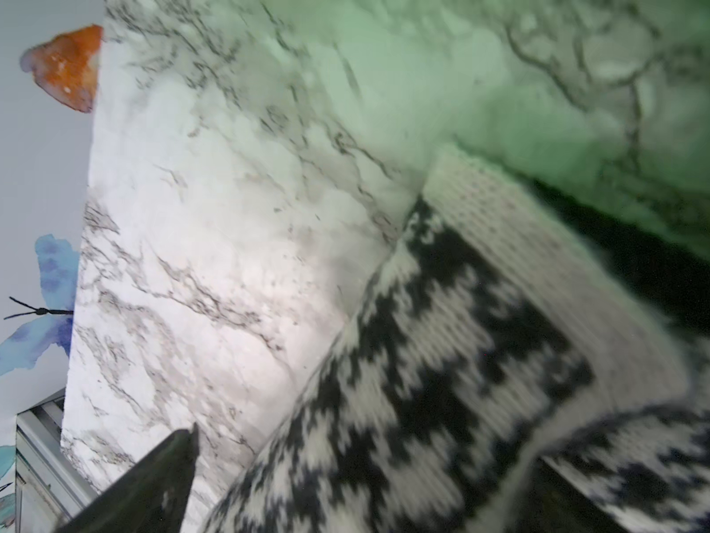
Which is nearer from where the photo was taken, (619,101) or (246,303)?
(619,101)

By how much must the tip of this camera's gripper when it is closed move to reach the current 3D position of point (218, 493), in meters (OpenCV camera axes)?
(-0.081, 0.084, 0.088)

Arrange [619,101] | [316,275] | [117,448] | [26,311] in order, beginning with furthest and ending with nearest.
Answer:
[26,311]
[117,448]
[316,275]
[619,101]

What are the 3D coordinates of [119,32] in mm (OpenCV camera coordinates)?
(-140, -130, 169)

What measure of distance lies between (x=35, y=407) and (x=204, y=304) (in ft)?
0.955

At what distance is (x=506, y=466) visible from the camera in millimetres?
78

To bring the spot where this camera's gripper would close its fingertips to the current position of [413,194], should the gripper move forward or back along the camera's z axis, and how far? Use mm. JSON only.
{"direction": "forward", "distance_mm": 30}

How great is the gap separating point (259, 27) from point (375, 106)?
0.070 meters

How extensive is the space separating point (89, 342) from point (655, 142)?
0.331 meters

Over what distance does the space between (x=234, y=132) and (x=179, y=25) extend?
0.064m

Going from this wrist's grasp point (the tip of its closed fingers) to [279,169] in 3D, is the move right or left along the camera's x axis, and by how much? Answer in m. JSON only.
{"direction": "left", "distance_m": 0.030}

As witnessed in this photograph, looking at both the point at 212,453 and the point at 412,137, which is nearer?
the point at 412,137

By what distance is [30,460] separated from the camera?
265 mm

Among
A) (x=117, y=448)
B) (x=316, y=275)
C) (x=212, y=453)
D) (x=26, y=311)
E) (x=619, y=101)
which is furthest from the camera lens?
(x=26, y=311)

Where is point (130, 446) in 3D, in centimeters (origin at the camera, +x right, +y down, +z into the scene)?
(-17.0, 12.7, 21.0)

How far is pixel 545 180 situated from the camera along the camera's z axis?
0.109m

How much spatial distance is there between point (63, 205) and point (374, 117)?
1.029ft

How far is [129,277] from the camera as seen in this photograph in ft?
0.622

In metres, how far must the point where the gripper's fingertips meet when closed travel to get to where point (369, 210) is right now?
0.084

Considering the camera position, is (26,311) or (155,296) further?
(26,311)

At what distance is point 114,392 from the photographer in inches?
8.25

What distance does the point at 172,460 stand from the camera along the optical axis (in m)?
0.075

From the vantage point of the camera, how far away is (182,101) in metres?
0.159

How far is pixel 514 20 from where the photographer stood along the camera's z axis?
10.7 cm

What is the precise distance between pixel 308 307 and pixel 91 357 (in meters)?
0.200

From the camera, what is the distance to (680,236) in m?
0.099

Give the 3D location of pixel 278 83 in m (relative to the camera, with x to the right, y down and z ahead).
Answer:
(-0.036, -0.080, 0.138)
